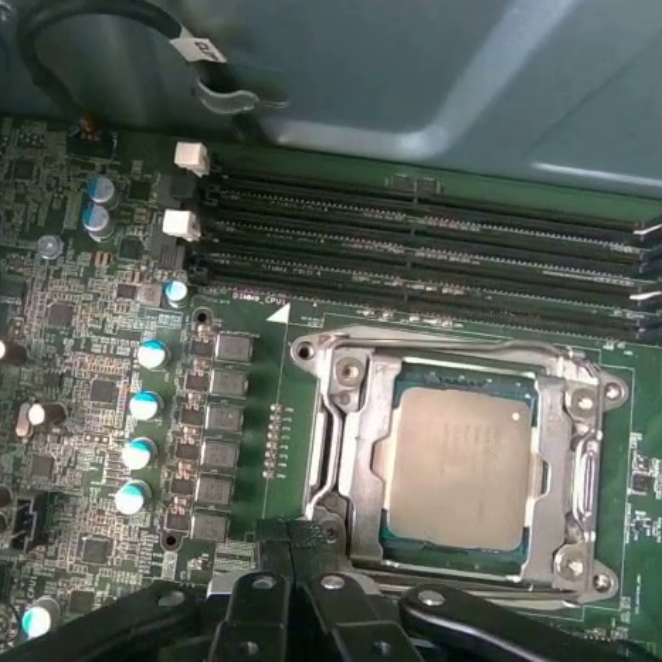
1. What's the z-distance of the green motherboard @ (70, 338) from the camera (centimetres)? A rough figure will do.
17 cm.
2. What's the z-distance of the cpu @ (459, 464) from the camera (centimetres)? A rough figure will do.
16 cm.
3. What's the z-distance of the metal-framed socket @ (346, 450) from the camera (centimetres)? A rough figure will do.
16 cm.
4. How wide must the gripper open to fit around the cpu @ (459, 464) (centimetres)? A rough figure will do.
4 cm.
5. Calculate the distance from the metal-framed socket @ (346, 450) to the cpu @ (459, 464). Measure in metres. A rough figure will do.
0.03 m.
